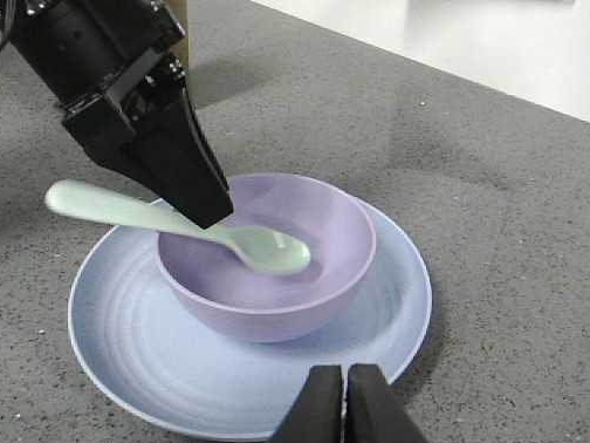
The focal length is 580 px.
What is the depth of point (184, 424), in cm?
29.9
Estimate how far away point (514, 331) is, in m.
0.390
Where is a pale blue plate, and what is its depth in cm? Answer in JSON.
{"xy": [196, 381], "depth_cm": 33.5}
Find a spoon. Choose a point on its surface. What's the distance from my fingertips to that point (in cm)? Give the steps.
Where the fingertips would meet: at (345, 405), depth ≈ 12.0 cm
Spoon: at (273, 252), depth ≈ 38.5 cm
Ahead = object depth - fingertip depth = 38.5 - 12.0 = 26.5 cm
Right of the fingertips ≈ -4.8 cm
Down from the fingertips ≈ -3.6 cm
Total distance = sqrt(ahead^2 + right^2 + down^2) = sqrt(26.5^2 + (-4.8)^2 + (-3.6)^2) = 27.2 cm
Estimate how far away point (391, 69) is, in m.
0.688
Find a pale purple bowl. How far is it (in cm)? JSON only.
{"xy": [266, 298], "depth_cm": 38.5}
